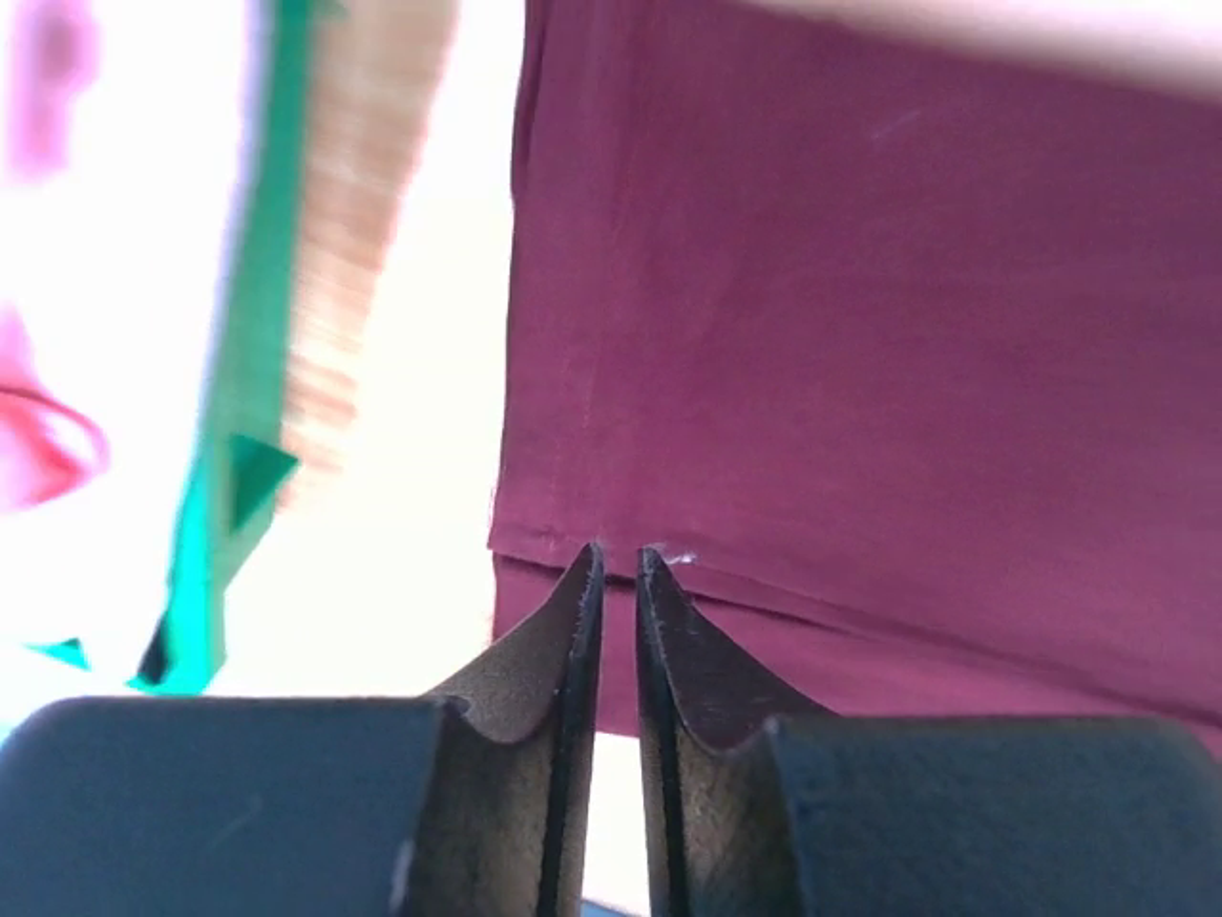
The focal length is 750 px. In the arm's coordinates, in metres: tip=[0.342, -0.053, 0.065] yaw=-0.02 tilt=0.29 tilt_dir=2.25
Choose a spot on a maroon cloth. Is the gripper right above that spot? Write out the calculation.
Maroon cloth: pixel (867, 304)
Spot straight below the gripper: (663, 411)
Offset right in the image ≈ 0.044 m
Offset up in the image ≈ 0.035 m
Image right, in the arm's axes = (cos(yaw), sin(yaw)) = (cos(-0.02), sin(-0.02)) = (1.000, -0.020)
Image up, in the arm's axes = (-sin(yaw), cos(yaw)) = (0.020, 1.000)
Move = offset right × image right + offset up × image up = 0.044 × (1.000, -0.020) + 0.035 × (0.020, 1.000) = (0.045, 0.034) m
Target = tip + move = (0.342, -0.053) + (0.045, 0.034) = (0.387, -0.019) m
Distance to move = √(0.045² + 0.034²) = 0.056 m
Lined up (within 0.02 m)? 0.056 ≥ 0.02, so no
